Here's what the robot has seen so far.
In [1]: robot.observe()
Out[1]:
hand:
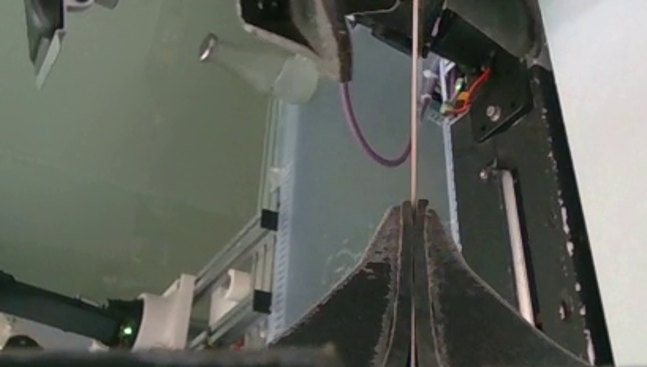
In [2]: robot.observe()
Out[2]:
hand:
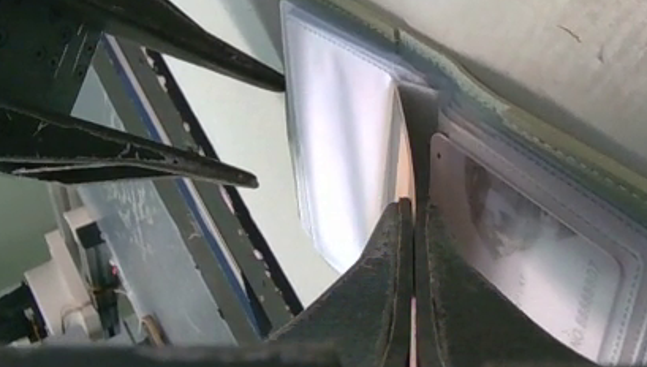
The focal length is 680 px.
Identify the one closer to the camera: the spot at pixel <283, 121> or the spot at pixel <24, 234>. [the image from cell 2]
spot at pixel <283, 121>
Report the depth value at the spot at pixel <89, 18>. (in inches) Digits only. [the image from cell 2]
8.6
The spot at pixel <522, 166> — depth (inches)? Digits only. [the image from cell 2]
5.8
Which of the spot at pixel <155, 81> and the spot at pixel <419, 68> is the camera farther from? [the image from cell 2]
spot at pixel <155, 81>
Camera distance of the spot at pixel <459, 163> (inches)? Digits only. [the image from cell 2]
6.4
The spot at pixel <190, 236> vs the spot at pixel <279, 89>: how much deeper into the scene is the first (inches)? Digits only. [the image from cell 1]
39.7
